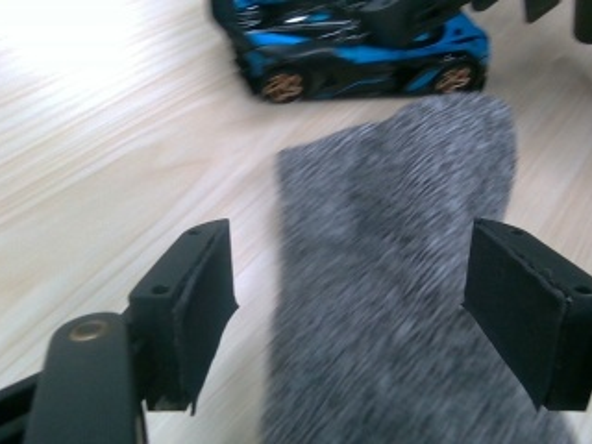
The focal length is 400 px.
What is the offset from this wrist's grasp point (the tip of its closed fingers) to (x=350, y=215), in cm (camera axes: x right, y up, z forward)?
(0.5, 1.0, 2.9)

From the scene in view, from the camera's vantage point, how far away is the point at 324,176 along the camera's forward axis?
0.146 m

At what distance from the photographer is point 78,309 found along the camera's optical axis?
5.67 inches

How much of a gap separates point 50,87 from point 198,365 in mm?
171

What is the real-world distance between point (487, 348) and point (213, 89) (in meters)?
0.168

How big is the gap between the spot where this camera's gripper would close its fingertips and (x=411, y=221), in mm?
28

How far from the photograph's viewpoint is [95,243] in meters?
0.156

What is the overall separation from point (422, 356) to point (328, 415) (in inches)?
1.14

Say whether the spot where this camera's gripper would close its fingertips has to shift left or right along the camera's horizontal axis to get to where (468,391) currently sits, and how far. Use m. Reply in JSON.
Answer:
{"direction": "right", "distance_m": 0.028}

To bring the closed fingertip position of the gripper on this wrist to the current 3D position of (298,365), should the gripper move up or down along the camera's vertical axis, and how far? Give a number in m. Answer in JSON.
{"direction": "down", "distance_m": 0.034}

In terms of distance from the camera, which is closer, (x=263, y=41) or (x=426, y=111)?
(x=426, y=111)

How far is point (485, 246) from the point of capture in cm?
8.7

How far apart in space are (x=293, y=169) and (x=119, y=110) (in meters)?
0.095

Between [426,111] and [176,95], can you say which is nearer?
[426,111]

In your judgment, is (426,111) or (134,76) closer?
(426,111)

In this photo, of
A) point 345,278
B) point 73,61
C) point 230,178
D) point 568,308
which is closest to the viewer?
point 568,308

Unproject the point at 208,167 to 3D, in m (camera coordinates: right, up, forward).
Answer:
(-0.038, 0.024, 0.178)

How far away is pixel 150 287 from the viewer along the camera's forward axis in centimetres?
7.1

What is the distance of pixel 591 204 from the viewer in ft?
0.629

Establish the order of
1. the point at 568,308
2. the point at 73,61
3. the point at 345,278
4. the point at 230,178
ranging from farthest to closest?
the point at 73,61, the point at 230,178, the point at 345,278, the point at 568,308

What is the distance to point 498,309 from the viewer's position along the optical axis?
0.082 meters

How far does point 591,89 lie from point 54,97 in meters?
0.293

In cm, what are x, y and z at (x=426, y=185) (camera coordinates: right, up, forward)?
(4.3, 1.2, 12.9)

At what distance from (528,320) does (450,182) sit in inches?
2.57

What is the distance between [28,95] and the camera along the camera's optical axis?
7.30 inches

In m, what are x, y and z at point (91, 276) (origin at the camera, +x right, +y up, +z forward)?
(-0.075, -0.020, 0.150)

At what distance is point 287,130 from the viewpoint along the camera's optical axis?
0.192 metres
